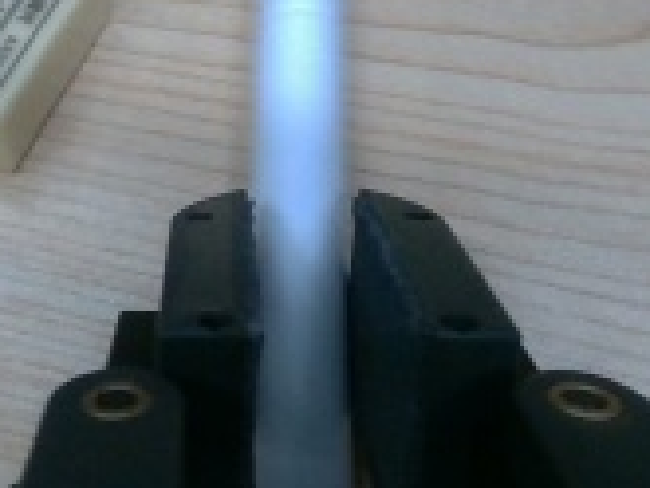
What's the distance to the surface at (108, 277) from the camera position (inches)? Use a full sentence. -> Looking through the camera, the surface at (108, 277) is about 4.5in away.
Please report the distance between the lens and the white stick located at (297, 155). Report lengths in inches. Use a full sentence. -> From where the picture was taken, the white stick located at (297, 155) is about 4.0in away.
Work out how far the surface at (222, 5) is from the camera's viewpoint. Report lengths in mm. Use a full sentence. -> The surface at (222, 5) has a depth from the camera of 137mm.
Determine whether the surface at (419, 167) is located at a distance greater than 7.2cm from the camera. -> yes
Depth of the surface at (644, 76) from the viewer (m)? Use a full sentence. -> The z-distance from the camera to the surface at (644, 76) is 0.139m.
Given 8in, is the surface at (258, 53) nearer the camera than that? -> yes
